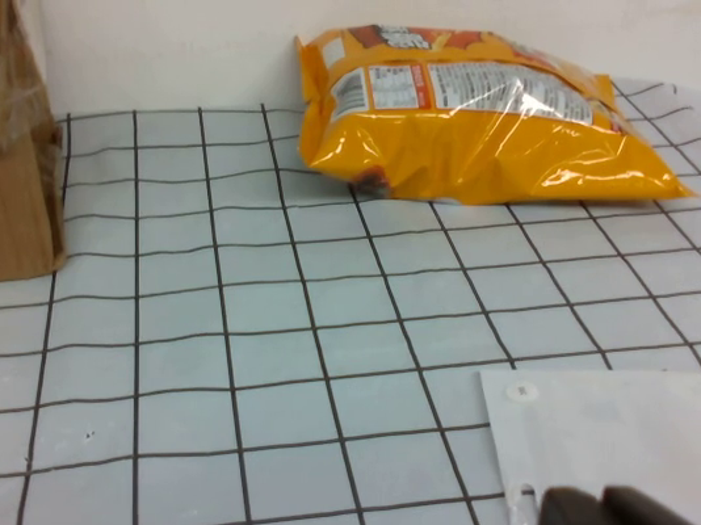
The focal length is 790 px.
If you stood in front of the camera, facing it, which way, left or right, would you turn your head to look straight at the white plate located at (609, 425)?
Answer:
left
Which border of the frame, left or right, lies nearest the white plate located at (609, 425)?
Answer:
right
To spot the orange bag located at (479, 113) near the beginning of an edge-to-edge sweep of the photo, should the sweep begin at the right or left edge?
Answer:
right
